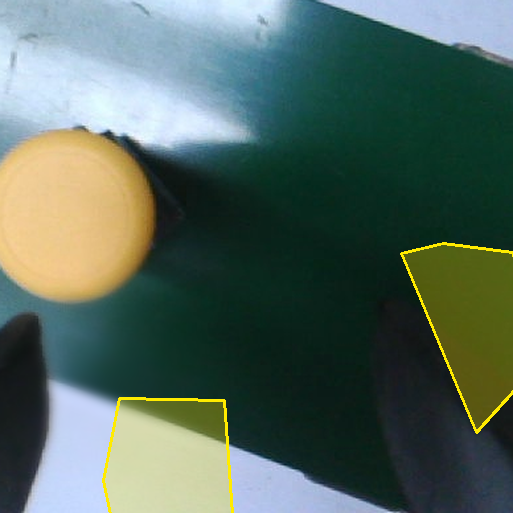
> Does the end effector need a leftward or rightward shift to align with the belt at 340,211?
Right.
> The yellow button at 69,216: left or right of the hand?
Left.
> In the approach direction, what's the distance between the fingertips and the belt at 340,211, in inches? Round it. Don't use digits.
Four inches.
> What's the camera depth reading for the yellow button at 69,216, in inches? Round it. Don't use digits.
Six inches.
